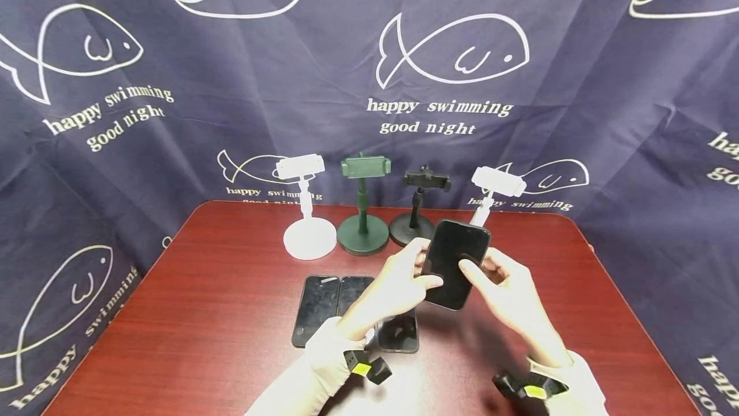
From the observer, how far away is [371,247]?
616 millimetres

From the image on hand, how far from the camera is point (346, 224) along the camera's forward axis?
666mm

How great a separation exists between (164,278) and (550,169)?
2.928 ft

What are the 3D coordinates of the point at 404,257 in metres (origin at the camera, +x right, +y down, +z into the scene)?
(0.058, 0.077, 0.380)

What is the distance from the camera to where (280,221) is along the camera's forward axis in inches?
27.99

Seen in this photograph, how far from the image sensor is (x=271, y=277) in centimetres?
57.8

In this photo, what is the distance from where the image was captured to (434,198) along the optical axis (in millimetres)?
684

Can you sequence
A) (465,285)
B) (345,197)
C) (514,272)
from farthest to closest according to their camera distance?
(345,197) → (465,285) → (514,272)

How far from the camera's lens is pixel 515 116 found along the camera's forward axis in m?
0.493

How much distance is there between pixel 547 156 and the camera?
22.20 inches

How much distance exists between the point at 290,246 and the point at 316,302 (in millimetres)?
158

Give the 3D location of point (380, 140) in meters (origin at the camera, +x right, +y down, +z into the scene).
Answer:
(0.035, -0.151, 0.550)

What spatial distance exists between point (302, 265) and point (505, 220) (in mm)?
529

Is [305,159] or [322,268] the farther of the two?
[322,268]

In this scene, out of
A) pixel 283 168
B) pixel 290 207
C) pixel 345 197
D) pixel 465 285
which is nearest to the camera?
pixel 465 285

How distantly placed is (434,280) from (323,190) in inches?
15.45

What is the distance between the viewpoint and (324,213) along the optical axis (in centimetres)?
72.9

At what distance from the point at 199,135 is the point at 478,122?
584 millimetres

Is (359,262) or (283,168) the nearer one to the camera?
(283,168)

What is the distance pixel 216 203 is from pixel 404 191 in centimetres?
53.2

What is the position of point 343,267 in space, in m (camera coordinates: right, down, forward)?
(-0.042, 0.145, 0.595)

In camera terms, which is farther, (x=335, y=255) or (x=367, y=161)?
(x=335, y=255)

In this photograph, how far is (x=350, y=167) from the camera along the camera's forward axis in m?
0.429
